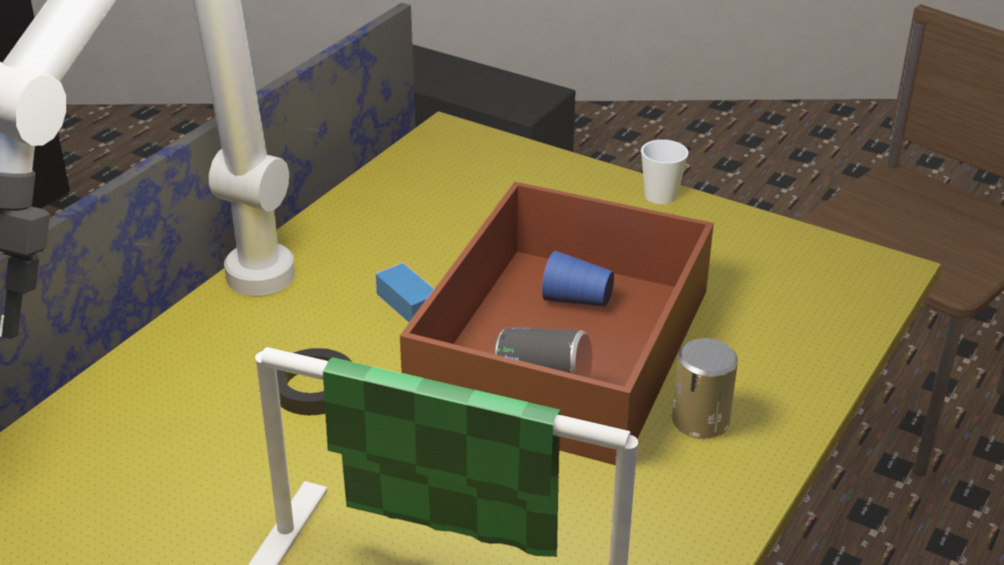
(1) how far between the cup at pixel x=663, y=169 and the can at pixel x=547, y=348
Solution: 0.54 m
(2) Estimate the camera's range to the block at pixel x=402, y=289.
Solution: 1.95 m
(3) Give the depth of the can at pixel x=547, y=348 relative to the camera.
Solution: 1.73 m
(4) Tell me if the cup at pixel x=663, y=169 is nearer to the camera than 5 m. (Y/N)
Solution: Y
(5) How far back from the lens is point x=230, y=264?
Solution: 2.00 m
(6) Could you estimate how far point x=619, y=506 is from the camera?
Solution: 1.39 m
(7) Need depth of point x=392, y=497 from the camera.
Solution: 1.54 m
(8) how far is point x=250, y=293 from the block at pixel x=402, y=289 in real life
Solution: 0.23 m
